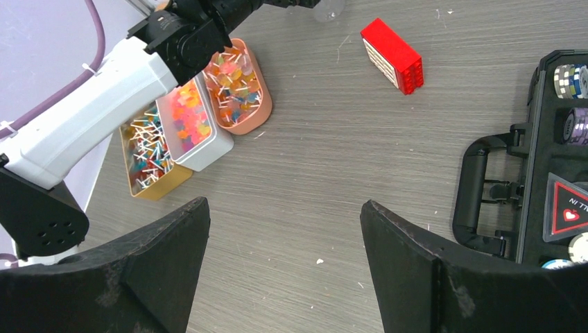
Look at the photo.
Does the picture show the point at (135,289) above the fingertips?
no
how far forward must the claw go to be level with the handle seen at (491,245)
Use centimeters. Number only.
6.0
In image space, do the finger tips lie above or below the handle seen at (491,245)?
above
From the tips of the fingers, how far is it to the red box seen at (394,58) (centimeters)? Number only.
33.1
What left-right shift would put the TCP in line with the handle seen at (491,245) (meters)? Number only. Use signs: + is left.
-0.219
